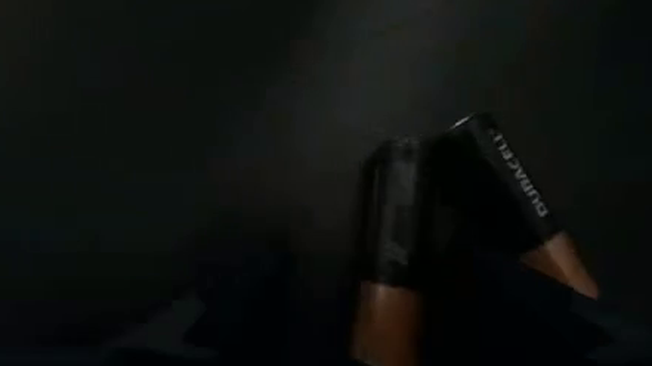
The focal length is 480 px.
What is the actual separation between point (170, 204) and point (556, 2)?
11.5cm

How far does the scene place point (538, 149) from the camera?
0.403 feet

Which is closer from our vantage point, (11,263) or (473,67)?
(11,263)

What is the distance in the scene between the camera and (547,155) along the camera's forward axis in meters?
0.12

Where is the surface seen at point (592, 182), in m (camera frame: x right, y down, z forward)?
(0.068, 0.000, 0.124)

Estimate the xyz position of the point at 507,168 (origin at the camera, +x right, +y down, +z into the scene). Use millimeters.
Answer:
(39, -3, 104)

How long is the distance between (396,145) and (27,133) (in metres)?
0.08

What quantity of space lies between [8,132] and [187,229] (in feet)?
0.15

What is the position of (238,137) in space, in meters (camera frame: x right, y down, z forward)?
(-0.021, -0.011, 0.114)

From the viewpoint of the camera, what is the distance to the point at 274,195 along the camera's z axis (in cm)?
11.2

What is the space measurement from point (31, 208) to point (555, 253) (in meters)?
0.11

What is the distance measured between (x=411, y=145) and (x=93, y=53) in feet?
0.26

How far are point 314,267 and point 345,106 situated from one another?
0.130 feet

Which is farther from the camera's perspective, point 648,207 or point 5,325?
point 648,207

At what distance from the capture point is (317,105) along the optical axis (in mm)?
117

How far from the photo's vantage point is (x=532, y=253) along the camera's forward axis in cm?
10.1

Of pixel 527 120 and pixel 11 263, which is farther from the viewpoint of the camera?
pixel 527 120

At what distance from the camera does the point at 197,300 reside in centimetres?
7.1

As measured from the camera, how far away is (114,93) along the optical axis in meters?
0.11

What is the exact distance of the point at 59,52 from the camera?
111 millimetres

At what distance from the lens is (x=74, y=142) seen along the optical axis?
0.356 ft
